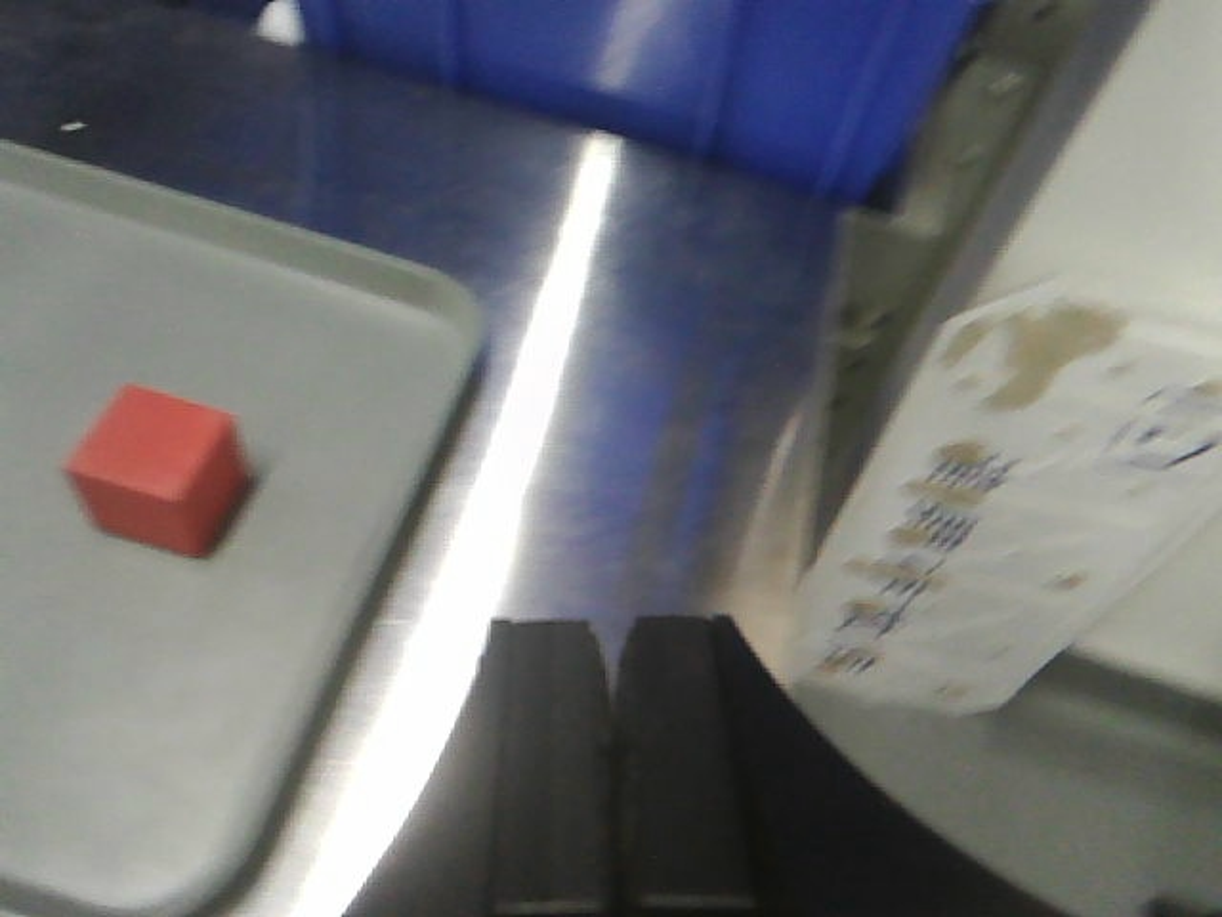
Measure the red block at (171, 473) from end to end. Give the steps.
True size ≈ 5.1 cm
Endpoints: (81, 443), (240, 496)
Apparent size = √((240 − 81)² + (496 − 443)²) = 168 px
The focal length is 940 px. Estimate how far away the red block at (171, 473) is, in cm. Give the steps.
Distance = focal length × true size / apparent size = 940 × 5.1 / 168 = 28.5 cm
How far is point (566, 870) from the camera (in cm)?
7.7
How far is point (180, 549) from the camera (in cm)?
29.8
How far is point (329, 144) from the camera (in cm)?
44.5
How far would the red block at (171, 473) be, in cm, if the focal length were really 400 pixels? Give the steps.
Distance = focal length × true size / apparent size = 400 × 5.1 / 168 = 12.1 cm
